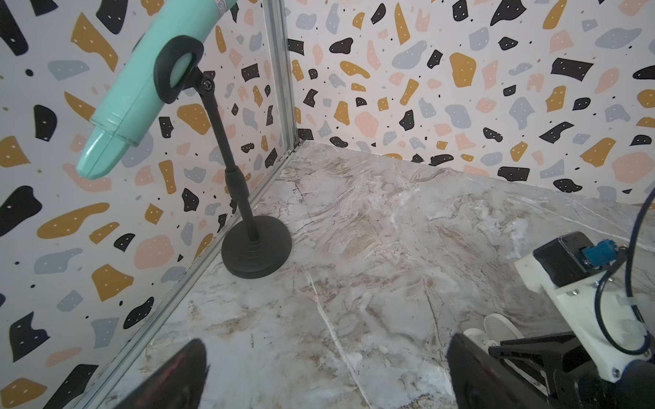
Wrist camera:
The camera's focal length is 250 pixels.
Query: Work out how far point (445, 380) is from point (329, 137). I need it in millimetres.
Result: 513
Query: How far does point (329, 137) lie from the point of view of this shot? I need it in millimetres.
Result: 631
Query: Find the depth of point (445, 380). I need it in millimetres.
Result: 283
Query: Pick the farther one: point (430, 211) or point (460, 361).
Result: point (430, 211)
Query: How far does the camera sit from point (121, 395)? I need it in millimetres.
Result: 278
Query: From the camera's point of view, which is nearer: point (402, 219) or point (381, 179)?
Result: point (402, 219)
